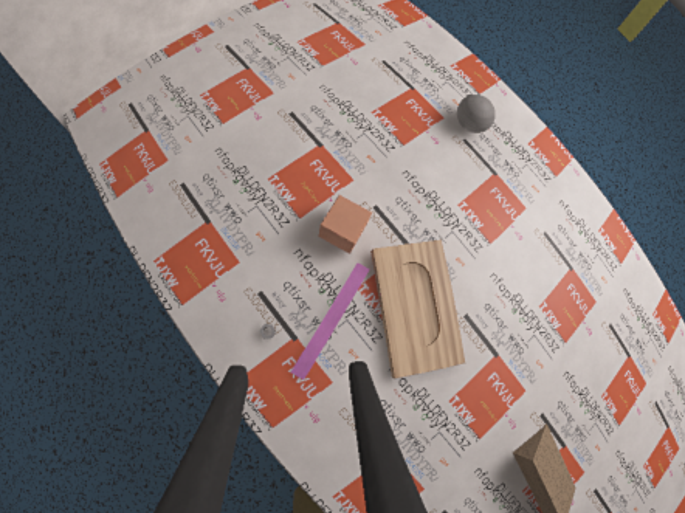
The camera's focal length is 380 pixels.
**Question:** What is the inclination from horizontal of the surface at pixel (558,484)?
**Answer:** About 39 deg.

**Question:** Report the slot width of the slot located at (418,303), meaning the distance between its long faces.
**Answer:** About 4.4 centimeters.

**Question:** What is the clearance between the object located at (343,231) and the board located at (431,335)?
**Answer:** About 2.0 centimeters.

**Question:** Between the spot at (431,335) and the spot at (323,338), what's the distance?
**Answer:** About 12.7 centimeters.

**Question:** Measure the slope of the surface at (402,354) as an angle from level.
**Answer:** About 0 deg.

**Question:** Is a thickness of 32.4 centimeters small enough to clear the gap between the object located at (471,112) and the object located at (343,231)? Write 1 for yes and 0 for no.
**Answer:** 0

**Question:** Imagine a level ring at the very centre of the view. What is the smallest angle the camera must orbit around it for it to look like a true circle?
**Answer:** About 16 deg.

